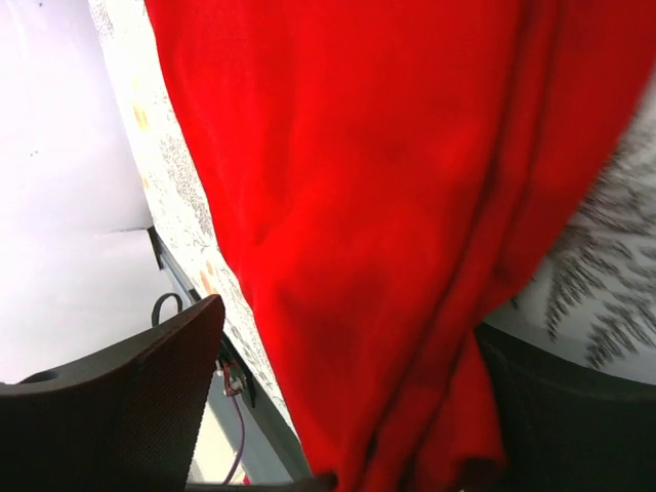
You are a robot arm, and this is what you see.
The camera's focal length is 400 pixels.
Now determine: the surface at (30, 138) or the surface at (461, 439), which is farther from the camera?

The surface at (30, 138).

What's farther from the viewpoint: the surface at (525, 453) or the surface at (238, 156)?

The surface at (238, 156) is farther.

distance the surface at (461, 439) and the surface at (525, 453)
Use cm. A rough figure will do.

Somewhere around 3 centimetres.

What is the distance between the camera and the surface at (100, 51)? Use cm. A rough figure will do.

Depth: 56 centimetres.

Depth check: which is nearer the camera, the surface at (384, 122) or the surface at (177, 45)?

The surface at (384, 122) is closer to the camera.

